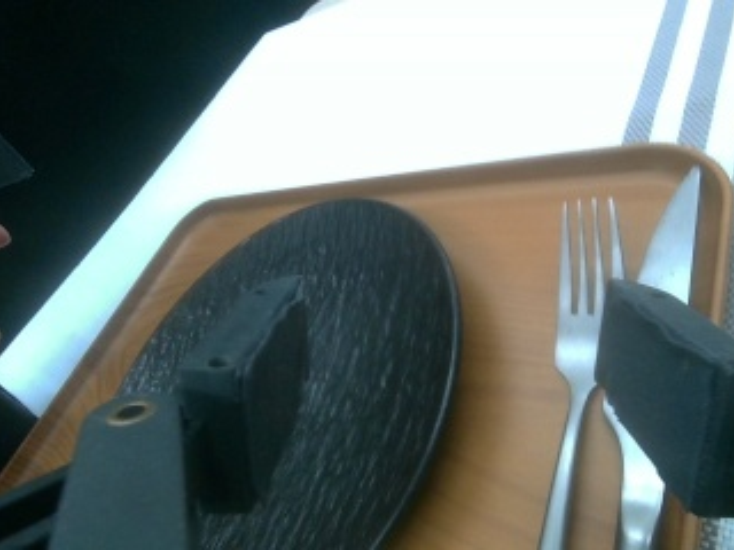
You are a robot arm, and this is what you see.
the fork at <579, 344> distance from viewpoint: 16.7 centimeters
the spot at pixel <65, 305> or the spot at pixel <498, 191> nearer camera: The spot at pixel <498, 191>
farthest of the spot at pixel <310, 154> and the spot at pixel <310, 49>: The spot at pixel <310, 49>
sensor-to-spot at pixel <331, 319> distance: 23.7 centimeters
